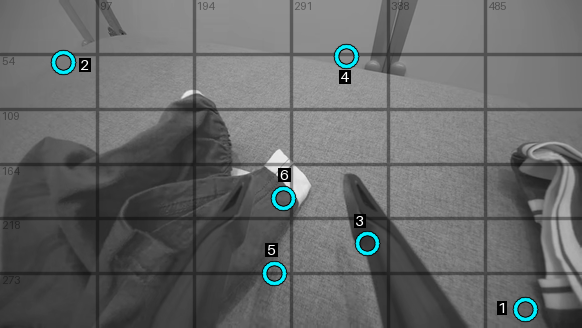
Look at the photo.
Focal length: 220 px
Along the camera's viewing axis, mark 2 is 35.2 cm out.
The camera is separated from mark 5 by 13.9 cm.
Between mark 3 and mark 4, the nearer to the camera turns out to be mark 3.
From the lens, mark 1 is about 11.8 cm away.
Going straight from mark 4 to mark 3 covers 55.6 cm.
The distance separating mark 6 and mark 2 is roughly 45.8 cm.
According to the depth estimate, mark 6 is 15.8 cm from the camera.
